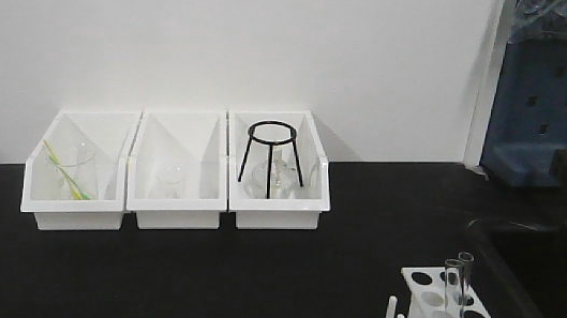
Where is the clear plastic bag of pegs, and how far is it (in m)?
(540, 13), 0.821 m
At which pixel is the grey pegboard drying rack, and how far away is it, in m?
(527, 146), 0.985 m
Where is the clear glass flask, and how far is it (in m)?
(284, 184), 0.920 m
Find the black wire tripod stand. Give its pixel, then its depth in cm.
(292, 137), 98.7 cm
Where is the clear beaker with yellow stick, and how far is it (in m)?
(74, 153), 0.993 m
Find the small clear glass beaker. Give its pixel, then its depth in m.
(173, 173), 0.982 m
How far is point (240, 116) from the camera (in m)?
0.985
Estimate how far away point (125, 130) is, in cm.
98.7
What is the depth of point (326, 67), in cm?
95.2
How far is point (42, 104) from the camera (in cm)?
98.5
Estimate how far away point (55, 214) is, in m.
0.824
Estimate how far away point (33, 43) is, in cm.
94.0
